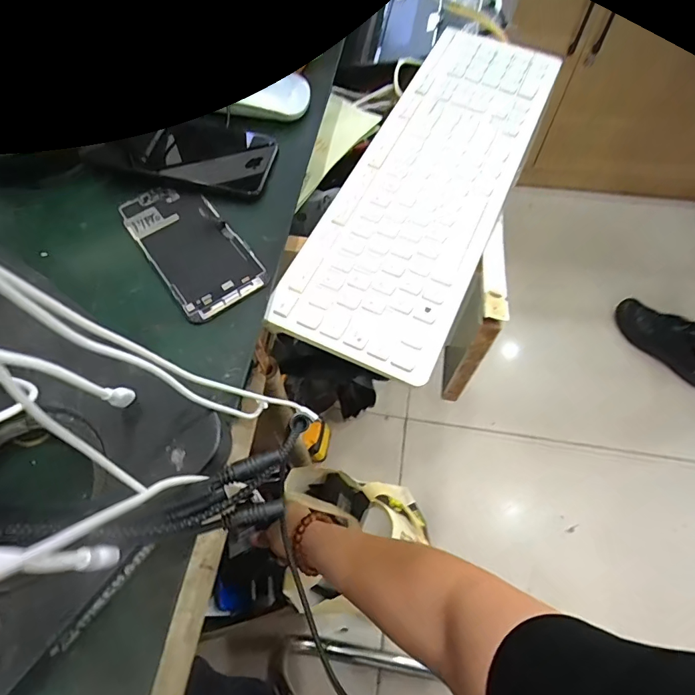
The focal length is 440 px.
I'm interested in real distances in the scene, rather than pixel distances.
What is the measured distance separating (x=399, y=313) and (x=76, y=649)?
0.275m

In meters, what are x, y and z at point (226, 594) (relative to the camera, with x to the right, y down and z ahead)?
(-0.213, 0.434, 0.779)

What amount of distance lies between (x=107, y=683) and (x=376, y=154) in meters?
0.422

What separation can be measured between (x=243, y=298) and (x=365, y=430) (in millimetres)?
802

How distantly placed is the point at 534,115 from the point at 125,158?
393mm

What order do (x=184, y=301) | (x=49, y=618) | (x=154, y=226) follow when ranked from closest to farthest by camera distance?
(x=49, y=618) → (x=184, y=301) → (x=154, y=226)

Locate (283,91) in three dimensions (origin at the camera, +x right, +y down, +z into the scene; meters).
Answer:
(-0.061, -0.243, 0.422)

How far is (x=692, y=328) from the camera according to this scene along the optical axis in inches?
41.84

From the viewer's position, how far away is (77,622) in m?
0.220

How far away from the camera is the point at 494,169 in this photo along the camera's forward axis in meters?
0.412

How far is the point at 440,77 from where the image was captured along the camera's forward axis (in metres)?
0.468

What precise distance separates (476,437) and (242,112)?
936 mm

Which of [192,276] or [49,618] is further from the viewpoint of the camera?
[192,276]

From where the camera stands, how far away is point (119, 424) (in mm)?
260

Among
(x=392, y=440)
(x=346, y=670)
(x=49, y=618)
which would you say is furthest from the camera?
(x=392, y=440)

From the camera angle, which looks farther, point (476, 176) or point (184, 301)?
point (476, 176)

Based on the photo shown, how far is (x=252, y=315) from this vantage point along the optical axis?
1.043 ft

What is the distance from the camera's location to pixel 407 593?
41.4 cm

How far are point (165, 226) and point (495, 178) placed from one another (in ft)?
0.964

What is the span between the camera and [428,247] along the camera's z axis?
14.43 inches

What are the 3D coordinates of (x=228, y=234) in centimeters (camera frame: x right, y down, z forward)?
(-9.5, -9.0, 35.3)

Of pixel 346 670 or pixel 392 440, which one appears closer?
pixel 346 670

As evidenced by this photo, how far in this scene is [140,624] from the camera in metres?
0.230
